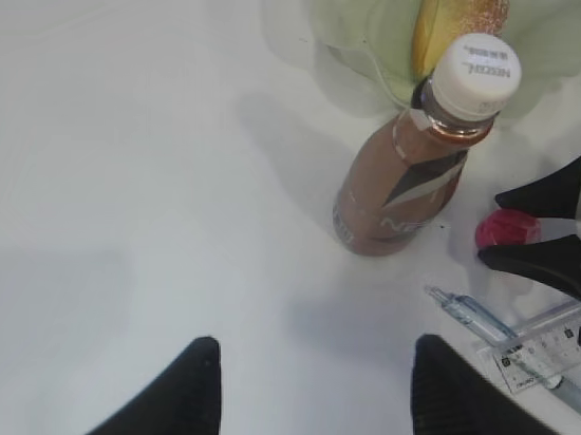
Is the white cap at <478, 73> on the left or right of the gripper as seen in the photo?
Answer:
right
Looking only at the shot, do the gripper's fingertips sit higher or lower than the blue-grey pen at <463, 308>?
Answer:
lower
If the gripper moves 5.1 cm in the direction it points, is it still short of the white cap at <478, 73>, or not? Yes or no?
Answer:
yes
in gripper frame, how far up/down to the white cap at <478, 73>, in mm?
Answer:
up: 59 mm
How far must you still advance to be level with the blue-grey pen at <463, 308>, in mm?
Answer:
196 mm
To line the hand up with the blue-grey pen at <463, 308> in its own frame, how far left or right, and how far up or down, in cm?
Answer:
right: 9.6 cm and down: 9.1 cm
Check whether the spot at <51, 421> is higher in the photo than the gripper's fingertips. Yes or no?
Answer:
no
